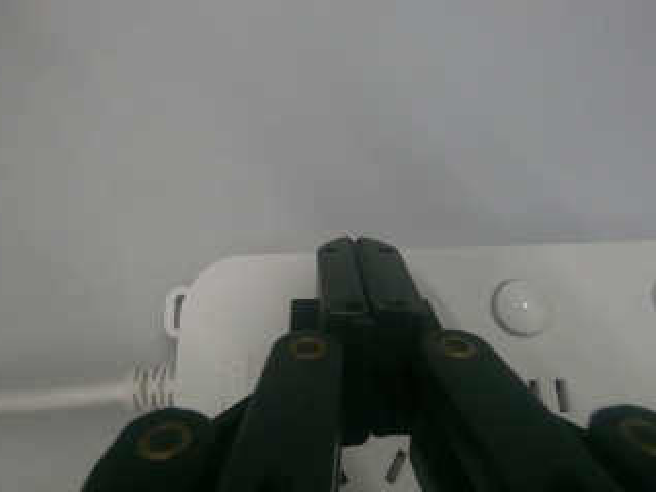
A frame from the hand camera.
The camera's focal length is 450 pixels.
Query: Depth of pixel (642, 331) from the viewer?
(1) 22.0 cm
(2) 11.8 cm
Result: (2) 11.8 cm
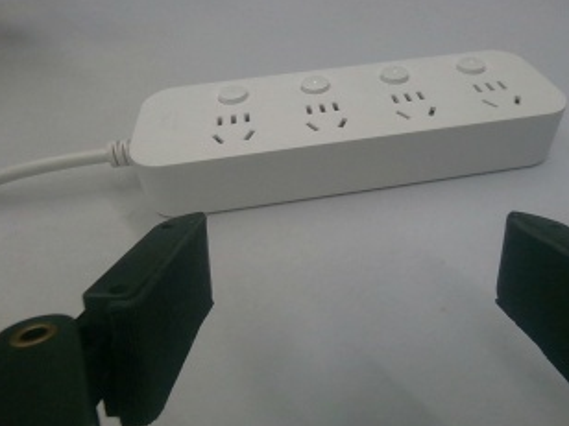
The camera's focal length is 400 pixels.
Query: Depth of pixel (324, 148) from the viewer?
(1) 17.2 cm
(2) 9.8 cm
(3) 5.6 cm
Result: (1) 17.2 cm
